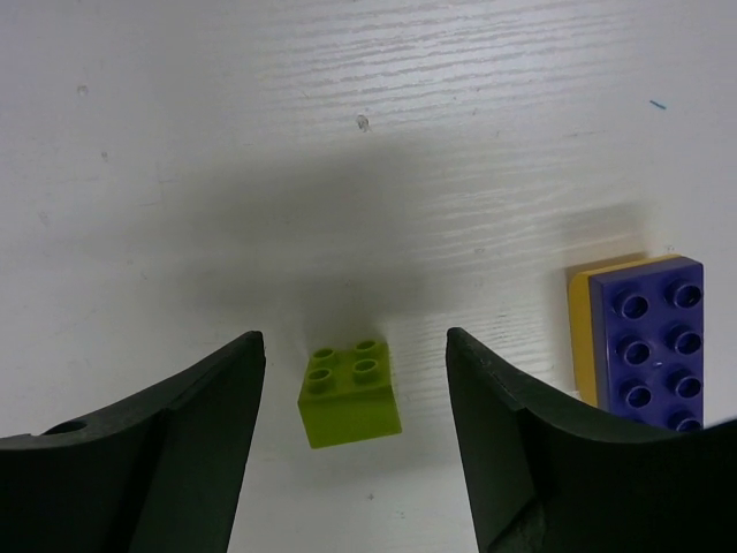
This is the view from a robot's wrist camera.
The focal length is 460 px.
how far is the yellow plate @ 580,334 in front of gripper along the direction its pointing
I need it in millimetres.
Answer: Something like 9 mm.
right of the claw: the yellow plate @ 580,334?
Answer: Yes.
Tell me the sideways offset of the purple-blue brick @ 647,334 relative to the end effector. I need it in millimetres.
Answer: Estimate: 93 mm right.
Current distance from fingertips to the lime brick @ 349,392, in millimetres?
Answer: 17 mm.
